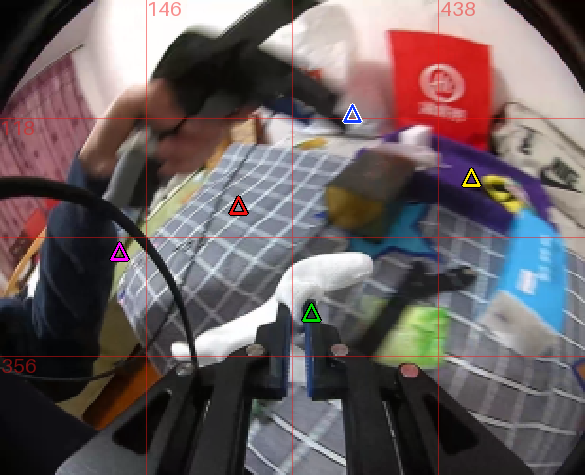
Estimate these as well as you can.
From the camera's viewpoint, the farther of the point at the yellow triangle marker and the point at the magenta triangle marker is the point at the magenta triangle marker.
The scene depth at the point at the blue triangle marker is 16.5 inches.
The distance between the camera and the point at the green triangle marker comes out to 4.3 inches.
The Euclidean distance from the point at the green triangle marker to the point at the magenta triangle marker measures 40.7 inches.
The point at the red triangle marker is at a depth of 13.8 inches.
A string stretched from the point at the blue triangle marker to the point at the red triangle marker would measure 12.7 inches.
